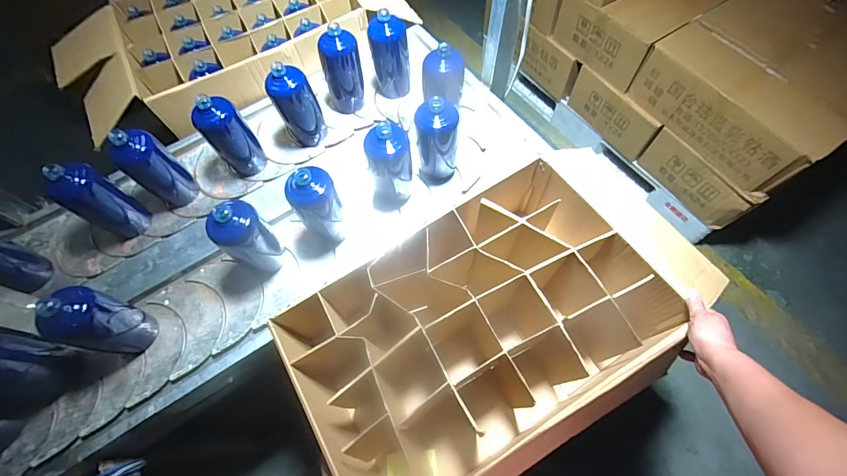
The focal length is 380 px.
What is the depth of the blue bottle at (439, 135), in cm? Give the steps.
Opposite edges: (435, 96), (435, 184)
True span ≈ 17.4 cm
Span in pixels = 184 - 96 = 88 px
Distance from the camera = focal length · true span / span in pixels = 380 · 17.4 / 88 = 75.1 cm
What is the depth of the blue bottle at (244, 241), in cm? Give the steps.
Opposite edges: (213, 208), (279, 269)
True span ≈ 16.2 cm
Span in pixels = √((279 - 213)² + (269 - 208)²) = 90 px
Distance from the camera = focal length · true span / span in pixels = 380 · 16.2 / 90 = 68.4 cm
